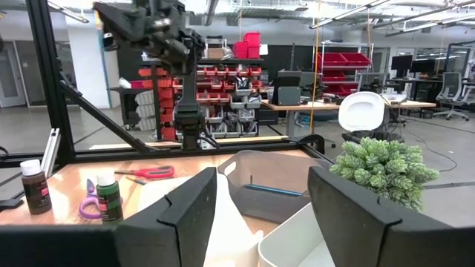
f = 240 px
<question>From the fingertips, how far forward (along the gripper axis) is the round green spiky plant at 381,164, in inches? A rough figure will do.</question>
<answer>9</answer>
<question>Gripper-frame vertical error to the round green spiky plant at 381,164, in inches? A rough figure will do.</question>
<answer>5 down</answer>
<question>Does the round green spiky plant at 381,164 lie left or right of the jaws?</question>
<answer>right</answer>
